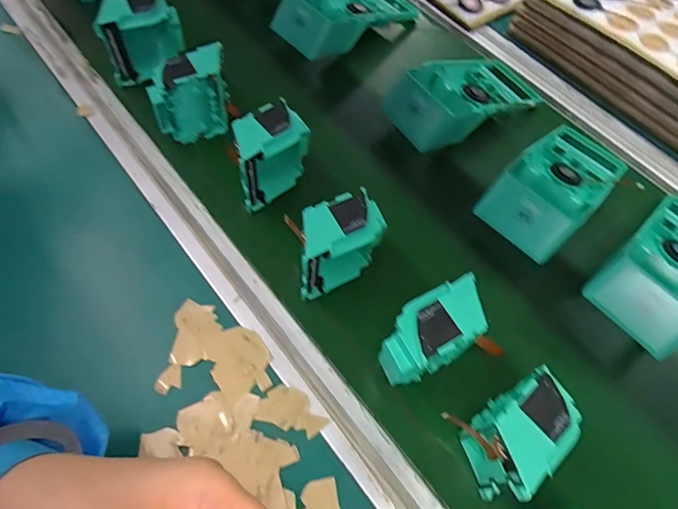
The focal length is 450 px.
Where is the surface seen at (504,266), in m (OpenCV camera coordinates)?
(0.160, 0.011, 0.429)

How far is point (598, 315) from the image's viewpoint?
1.290ft

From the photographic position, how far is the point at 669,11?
0.519 m

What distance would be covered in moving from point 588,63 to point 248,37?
15.71 inches

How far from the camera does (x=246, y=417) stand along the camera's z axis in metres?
0.325

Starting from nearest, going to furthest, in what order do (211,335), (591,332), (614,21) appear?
1. (211,335)
2. (591,332)
3. (614,21)

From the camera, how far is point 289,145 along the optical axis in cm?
37.9

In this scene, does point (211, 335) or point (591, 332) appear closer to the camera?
point (211, 335)

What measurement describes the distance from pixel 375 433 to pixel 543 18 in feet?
1.720

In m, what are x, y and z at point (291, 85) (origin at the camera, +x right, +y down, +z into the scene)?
(-0.055, -0.196, 0.515)

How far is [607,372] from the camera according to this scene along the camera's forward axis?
1.285ft

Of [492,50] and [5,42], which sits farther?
[492,50]

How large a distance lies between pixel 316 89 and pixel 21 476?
0.458 meters

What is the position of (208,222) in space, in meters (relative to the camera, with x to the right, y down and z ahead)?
(-0.120, -0.029, 0.409)

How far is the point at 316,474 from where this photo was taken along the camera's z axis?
311 mm

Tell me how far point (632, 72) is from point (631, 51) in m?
0.022

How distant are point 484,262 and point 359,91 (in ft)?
0.839

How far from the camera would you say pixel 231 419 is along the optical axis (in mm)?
324

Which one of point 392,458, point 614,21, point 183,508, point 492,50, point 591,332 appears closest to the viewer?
point 183,508

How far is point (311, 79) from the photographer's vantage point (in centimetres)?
52.6

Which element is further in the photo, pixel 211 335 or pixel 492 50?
pixel 492 50

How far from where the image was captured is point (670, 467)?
0.659 meters

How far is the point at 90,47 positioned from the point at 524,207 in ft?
1.638
